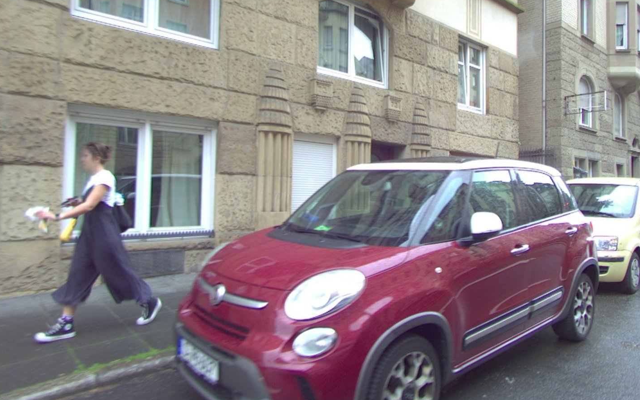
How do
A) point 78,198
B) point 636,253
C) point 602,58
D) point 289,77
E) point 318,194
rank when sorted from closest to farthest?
point 318,194 → point 78,198 → point 636,253 → point 289,77 → point 602,58

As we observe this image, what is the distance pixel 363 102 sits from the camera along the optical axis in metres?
8.42

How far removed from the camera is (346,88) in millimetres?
8256

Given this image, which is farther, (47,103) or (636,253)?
(636,253)

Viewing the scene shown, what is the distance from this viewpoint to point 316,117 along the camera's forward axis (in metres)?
7.84

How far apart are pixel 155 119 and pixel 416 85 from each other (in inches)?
222

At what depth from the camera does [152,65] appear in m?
6.01

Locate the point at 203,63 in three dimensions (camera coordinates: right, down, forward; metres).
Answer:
(-1.71, -1.94, 6.53)

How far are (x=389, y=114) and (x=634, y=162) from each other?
50.8 feet

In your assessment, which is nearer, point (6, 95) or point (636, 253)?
point (6, 95)

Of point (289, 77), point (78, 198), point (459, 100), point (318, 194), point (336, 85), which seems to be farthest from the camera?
point (459, 100)

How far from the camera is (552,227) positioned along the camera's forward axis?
3.71 meters

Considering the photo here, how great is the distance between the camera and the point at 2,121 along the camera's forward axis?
5078 mm

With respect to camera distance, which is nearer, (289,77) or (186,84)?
(186,84)

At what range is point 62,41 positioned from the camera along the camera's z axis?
214 inches

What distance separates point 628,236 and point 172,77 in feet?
21.2

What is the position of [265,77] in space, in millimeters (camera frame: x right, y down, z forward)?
(-882, -1899, 7150)

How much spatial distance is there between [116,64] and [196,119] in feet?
4.27

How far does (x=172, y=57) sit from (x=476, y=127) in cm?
773

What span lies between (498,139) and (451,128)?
82.7 inches

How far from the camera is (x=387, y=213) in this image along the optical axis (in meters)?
4.61

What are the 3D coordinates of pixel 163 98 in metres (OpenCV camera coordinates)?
(-2.15, -1.35, 6.15)

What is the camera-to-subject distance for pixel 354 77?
8685 mm
